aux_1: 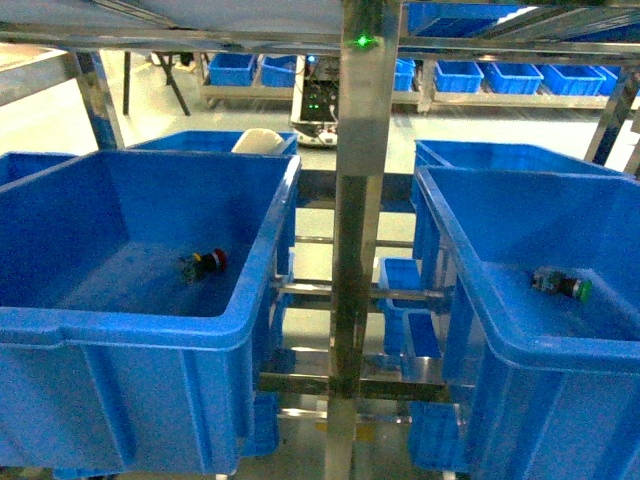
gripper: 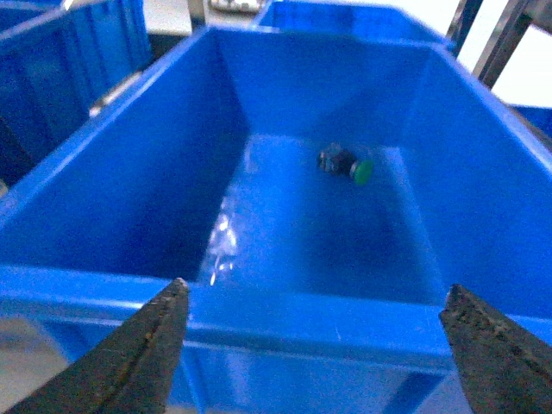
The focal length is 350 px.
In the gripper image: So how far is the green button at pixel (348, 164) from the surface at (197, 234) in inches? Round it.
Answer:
9
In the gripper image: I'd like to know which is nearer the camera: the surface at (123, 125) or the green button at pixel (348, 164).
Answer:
surface at (123, 125)
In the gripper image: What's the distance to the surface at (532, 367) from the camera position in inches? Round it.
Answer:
3
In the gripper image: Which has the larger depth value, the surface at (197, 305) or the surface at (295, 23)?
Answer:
surface at (295, 23)
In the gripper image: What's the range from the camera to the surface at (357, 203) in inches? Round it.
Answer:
19
